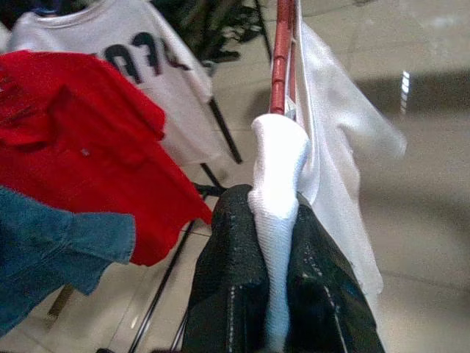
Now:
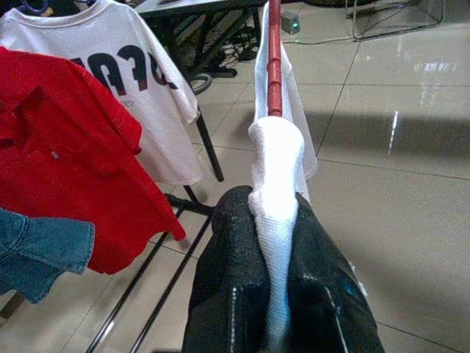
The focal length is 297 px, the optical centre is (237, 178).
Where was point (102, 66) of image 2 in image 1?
[119, 57]
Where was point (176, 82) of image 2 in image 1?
[189, 64]
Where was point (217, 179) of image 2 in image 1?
[235, 159]
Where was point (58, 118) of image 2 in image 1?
[85, 114]
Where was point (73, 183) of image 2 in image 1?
[104, 177]
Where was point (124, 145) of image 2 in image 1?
[149, 134]
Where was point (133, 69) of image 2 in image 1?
[147, 56]
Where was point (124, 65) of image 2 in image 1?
[138, 53]
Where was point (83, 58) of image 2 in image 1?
[99, 52]
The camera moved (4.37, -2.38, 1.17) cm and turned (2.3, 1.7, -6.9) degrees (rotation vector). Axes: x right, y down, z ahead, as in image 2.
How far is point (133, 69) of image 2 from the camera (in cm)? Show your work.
Match in image 1: (147, 56)
Lens distortion: small
Corrected for the turn = (147, 56) rotated by (-2.3, -1.7, 6.9) degrees = (153, 58)
Disparity in x = 153 - 133 = 20 px
Pixels from centre = 153 - 237 = -84 px
Depth = (focal length * move right - pixels from centre * move ahead) / disparity = (297 * 4.37 - (-84) * 1.17) / 20 = (1297.89 - (-98.28)) / 20 = 1396.17 / 20 = 69.8 cm
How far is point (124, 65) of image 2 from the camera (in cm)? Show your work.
Match in image 1: (138, 53)
Lens distortion: small
Corrected for the turn = (138, 53) rotated by (-2.3, -1.7, 6.9) degrees = (145, 54)
Disparity in x = 145 - 124 = 21 px
Pixels from centre = 145 - 237 = -92 px
Depth = (focal length * move right - pixels from centre * move ahead) / disparity = (297 * 4.37 - (-92) * 1.17) / 21 = (1297.89 - (-107.64)) / 21 = 1405.53 / 21 = 66.9 cm
